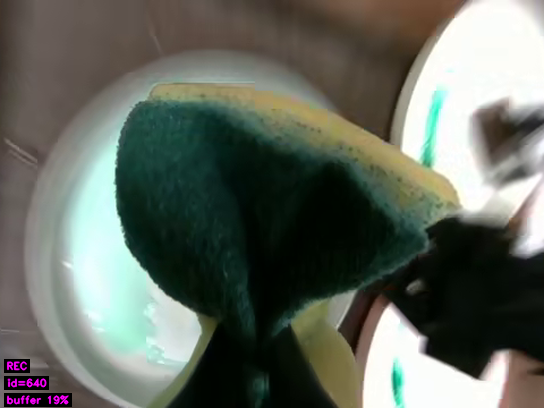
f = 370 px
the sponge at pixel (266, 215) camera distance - 3 inches
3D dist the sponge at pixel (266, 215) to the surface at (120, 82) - 5 inches
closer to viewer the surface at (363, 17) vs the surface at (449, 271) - the surface at (449, 271)
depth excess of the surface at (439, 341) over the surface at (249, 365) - 4 inches
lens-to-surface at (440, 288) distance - 7 inches
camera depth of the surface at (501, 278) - 7 inches
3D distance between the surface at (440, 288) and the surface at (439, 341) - 1 inch
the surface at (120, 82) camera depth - 7 inches
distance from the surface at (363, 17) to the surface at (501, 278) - 7 inches
